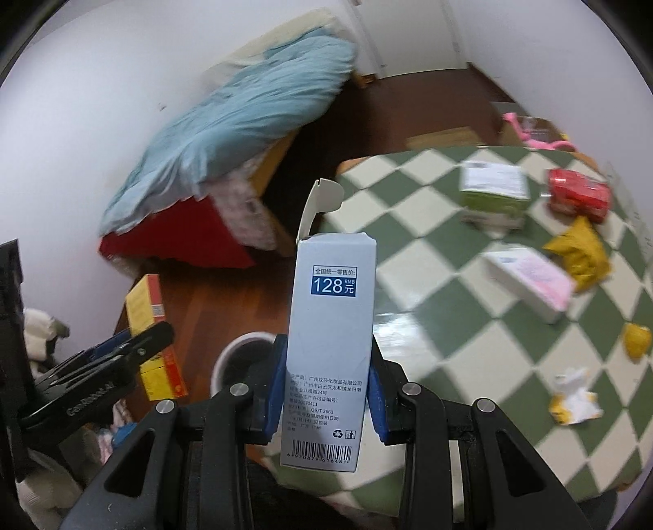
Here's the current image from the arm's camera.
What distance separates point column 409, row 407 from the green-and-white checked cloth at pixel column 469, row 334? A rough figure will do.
21 centimeters
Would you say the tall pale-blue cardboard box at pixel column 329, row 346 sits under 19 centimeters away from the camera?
Yes
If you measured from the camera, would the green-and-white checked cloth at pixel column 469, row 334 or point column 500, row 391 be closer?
Point column 500, row 391
